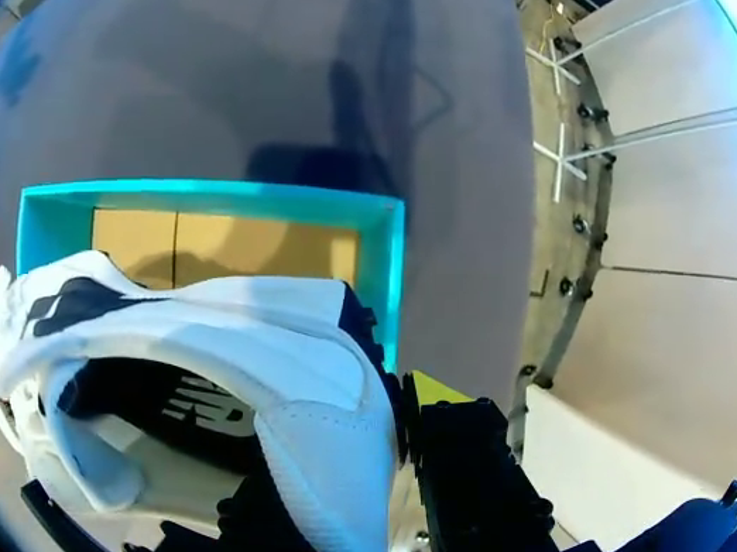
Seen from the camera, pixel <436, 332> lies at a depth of 35.1 centimeters.
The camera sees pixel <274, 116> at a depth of 29.5 centimeters.
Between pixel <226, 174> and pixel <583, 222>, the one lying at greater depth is pixel <583, 222>.
